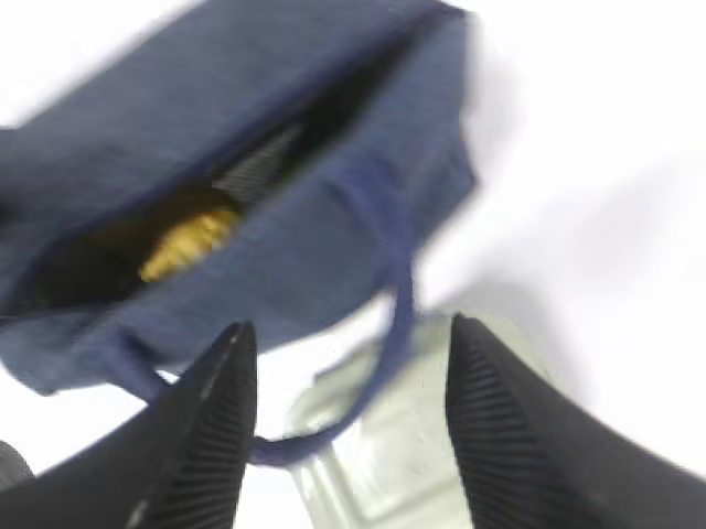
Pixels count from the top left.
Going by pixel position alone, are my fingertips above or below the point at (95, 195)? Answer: below
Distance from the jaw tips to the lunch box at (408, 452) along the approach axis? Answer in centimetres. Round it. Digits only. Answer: 11
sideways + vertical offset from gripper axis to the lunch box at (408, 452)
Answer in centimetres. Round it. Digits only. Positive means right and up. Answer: [+3, -14]
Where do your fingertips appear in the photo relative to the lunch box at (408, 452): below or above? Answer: above
